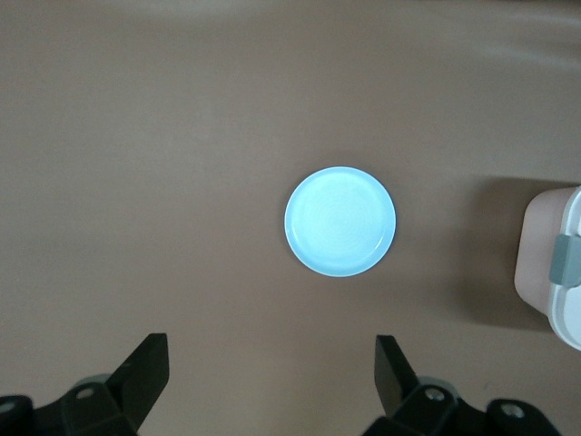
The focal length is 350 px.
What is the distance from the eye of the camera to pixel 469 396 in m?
0.627

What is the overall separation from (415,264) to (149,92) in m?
0.553

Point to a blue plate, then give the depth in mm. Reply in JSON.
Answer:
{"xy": [340, 221], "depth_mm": 605}

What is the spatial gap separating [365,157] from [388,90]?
0.384 feet

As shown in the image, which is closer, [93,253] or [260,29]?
[260,29]

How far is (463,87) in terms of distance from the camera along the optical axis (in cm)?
58.0

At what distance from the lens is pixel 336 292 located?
0.624 metres

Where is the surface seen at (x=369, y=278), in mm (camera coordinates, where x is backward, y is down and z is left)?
(-618, 99, -133)

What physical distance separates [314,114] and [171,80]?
0.256 meters

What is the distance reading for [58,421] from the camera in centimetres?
9.9

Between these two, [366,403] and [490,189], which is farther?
[366,403]

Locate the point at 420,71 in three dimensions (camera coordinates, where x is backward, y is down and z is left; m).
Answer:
(-0.582, -0.250, -0.212)

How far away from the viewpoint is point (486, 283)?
60.7cm

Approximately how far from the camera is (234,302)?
63.6 centimetres

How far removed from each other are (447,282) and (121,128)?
63.4 cm

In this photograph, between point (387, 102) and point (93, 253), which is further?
point (93, 253)

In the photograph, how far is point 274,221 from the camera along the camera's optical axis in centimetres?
61.9

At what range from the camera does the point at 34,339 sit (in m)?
0.666
